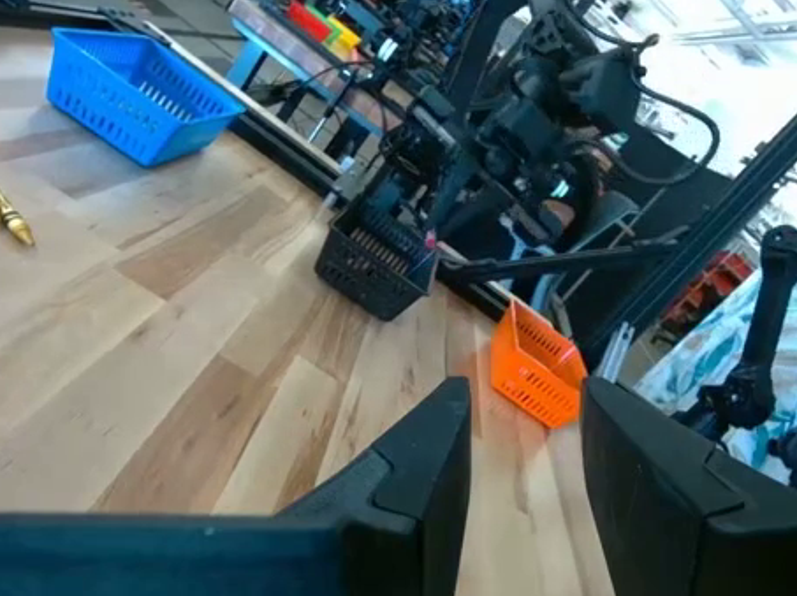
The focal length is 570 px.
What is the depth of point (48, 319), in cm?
29.6
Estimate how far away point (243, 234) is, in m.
0.51
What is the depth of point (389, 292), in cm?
54.0
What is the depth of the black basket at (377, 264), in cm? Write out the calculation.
Actual size ≈ 10.6 cm
Edge pixels: (329, 229), (425, 295)
Size in pixels = √((425 − 329)² + (295 − 229)²) = 116 px
Distance from the camera = focal length × actual size ÷ size in pixels = 570 × 10.6 ÷ 116 = 52.1 cm
